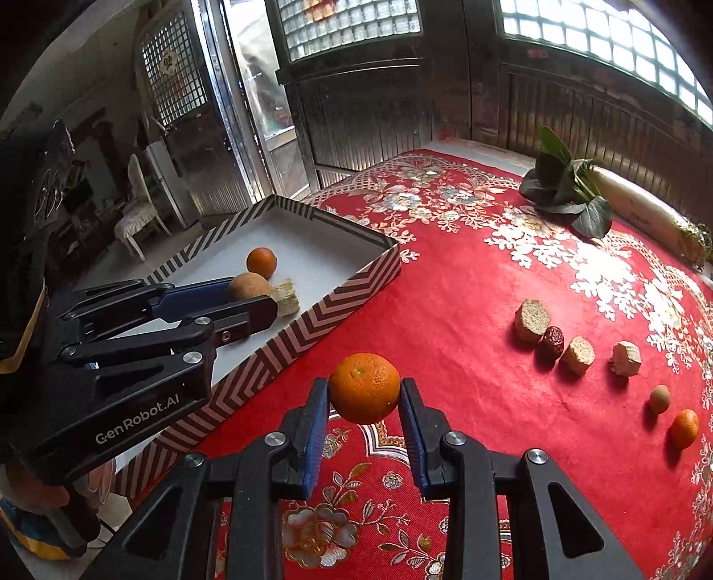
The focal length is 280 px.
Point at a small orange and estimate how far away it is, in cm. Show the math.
Pixel: (365, 383)
Opposite edges: (328, 389), (399, 389)
Apparent span = 399 - 328 = 71 px
True span ≈ 3.0 cm
Distance from the camera = focal length × true span / apparent span = 280 × 3.0 / 71 = 11.8 cm
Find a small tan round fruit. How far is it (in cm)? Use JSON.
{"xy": [248, 284], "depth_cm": 14.2}
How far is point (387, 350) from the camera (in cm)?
20.6
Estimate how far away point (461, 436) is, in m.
0.08
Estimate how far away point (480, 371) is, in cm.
18.2
